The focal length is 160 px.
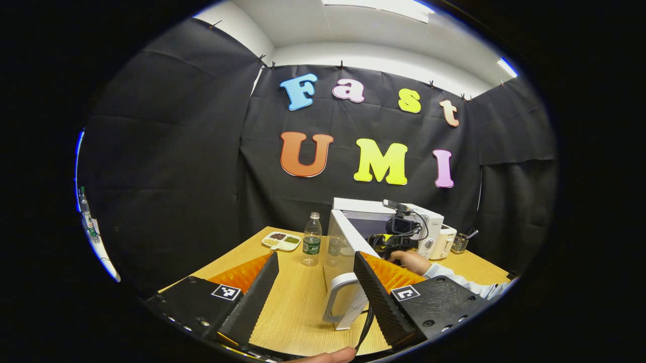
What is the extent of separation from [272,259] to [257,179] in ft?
2.720

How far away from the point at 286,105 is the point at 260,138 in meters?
0.298

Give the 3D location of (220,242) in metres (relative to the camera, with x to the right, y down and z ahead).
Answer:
(-0.567, 0.378, 0.732)

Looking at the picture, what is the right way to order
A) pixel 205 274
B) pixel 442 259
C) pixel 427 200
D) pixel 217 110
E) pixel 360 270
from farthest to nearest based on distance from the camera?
pixel 427 200 → pixel 217 110 → pixel 442 259 → pixel 205 274 → pixel 360 270

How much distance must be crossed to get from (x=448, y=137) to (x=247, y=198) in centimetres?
143.4

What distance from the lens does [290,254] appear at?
0.550 m

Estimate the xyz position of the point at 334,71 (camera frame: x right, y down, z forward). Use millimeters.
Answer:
(99, -933, 900)

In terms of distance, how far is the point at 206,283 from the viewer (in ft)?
0.198

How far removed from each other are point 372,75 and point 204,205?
1.429 m

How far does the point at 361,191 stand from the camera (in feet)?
2.955

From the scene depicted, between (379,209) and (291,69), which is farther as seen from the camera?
(291,69)

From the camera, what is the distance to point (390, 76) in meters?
0.878

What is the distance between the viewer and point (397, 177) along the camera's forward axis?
88.6 centimetres

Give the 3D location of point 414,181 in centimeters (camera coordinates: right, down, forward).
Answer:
(57.3, -1.6, 86.7)

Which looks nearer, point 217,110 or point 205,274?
point 205,274

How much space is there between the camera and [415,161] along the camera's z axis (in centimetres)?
87.7

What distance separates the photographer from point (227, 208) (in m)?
0.791

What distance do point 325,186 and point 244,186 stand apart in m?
0.480

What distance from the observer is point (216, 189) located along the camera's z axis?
71.7 cm

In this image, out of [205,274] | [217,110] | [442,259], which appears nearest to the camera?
[205,274]

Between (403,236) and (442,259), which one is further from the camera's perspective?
(442,259)

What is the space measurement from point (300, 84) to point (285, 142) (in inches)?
19.87

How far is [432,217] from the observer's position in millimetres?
436
